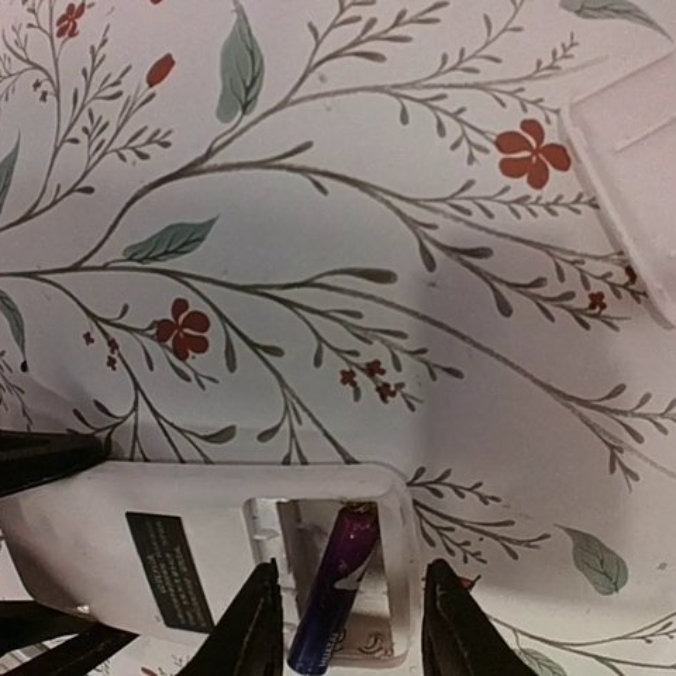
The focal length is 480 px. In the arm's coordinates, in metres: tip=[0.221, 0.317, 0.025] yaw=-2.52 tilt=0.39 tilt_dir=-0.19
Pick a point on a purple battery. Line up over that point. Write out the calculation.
Purple battery: pixel (352, 541)
Going straight down, the gripper lands at: (353, 575)
Error right in the image ≈ -0.001 m
Error up in the image ≈ 0.007 m
Image right, in the arm's axes = (cos(yaw), sin(yaw)) = (cos(-2.52), sin(-2.52)) = (-0.813, -0.582)
Image up, in the arm's axes = (-sin(yaw), cos(yaw)) = (0.582, -0.813)
Move = error right × image right + error up × image up = -0.001 × (-0.813, -0.582) + 0.007 × (0.582, -0.813) = (0.005, -0.005) m
New position = tip + move = (0.221, 0.317) + (0.005, -0.005) = (0.226, 0.312) m
Distance to move = √(0.005² + (-0.005)²) = 0.007 m
Lined up before the move (within 0.02 m)? 0.007 < 0.02, so yes
